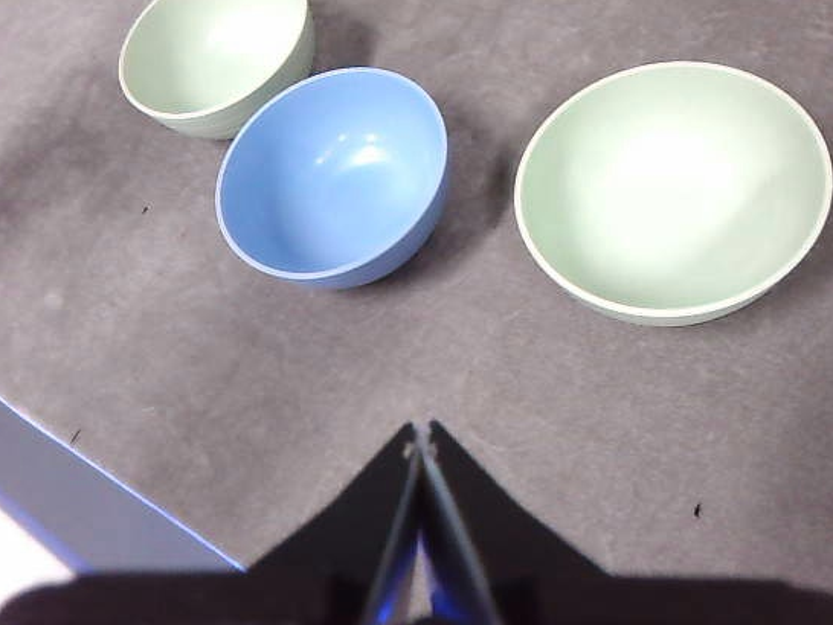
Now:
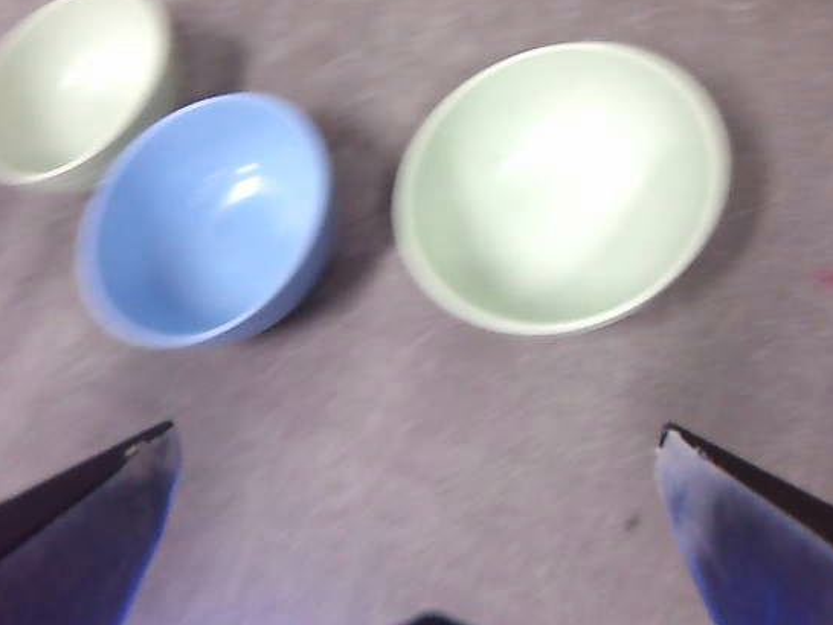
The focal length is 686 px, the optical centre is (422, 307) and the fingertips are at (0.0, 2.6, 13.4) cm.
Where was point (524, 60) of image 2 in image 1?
[644, 72]
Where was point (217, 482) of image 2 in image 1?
[304, 413]
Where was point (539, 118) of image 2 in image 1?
[651, 128]
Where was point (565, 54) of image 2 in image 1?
[688, 71]
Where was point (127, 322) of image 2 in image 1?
[242, 254]
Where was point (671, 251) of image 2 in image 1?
[767, 265]
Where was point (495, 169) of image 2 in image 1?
[603, 170]
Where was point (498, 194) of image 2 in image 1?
[603, 192]
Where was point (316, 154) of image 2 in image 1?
[442, 131]
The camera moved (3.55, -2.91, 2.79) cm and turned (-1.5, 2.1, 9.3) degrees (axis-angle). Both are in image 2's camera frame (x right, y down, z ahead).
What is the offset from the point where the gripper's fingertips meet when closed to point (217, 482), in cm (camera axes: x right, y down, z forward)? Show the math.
In image 1: (304, 413)
Lens distortion: small
Without the rotation = (304, 413) rotated by (1.5, -2.1, -9.3) degrees = (296, 415)
Parallax in x = 296 − 217 = 79 px
Pixels from centre = 296 − 422 = -126 px
Depth = (focal length × move right − pixels from centre × move ahead) ÷ parallax = (686 × 3.55 − (-126) × 2.79) ÷ 79 = (2435.3 − (-351.54)) ÷ 79 = 2786.84 ÷ 79 = 35.3 cm
Right of the camera = (x − centre x) × depth ÷ focal length = (217 − 422) × 35.3 ÷ 686 = -10.5 cm
Down from the camera = (y − centre y) × depth ÷ focal length = (482 − 307) × 35.3 ÷ 686 = 9.0 cm
From the fingertips = (right, down, depth) − fingertips = (-10.5, 9.0, 35.3) − (0.0, 2.6, 13.4) = (-10.5, 6.4, 21.9) cm
Would the fingertips close on that exact spot? no
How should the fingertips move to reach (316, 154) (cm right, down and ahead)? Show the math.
In image 1: (442, 131)
Lens distortion: small
Without the rotation = (442, 131) rotated by (1.5, -2.1, -9.3) degrees = (387, 113)
Parallax in x = 387 − 316 = 71 px
Pixels from centre = 387 − 422 = -35 px
Depth = (focal length × move right − pixels from centre × move ahead) ÷ parallax = (686 × 3.55 − (-35) × 2.79) ÷ 71 = (2435.3 − (-97.65)) ÷ 71 = 2532.95 ÷ 71 = 35.7 cm
Right of the camera = (x − centre x) × depth ÷ focal length = (316 − 422) × 35.7 ÷ 686 = -5.5 cm
Down from the camera = (y − centre y) × depth ÷ focal length = (154 − 307) × 35.7 ÷ 686 = -8.0 cm
From the fingertips = (right, down, depth) − fingertips = (-5.5, -8.0, 35.7) − (0.0, 2.6, 13.4) = (-5.5, -10.6, 22.3) cm
Would the fingertips close on that exact spot? no
